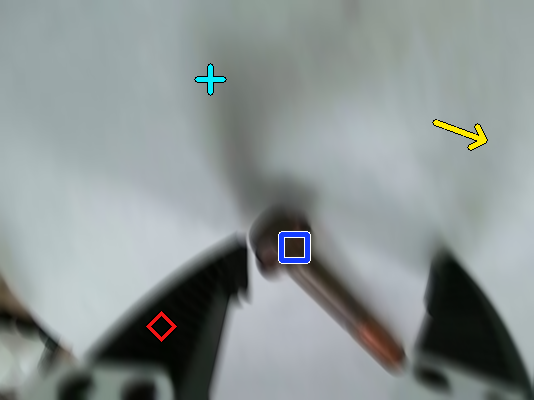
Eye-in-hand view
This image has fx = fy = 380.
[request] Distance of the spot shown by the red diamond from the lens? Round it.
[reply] I'd estimate 9 cm.
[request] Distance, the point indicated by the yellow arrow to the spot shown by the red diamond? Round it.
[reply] Looks like 9 cm.
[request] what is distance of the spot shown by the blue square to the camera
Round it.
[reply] It's about 11 cm away.
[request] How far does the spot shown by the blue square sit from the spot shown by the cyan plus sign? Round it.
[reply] It's about 5 cm.
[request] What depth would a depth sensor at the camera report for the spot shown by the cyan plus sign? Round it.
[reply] 10 cm, roughly.
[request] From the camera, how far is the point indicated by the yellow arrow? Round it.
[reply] Roughly 9 cm from the viewpoint.
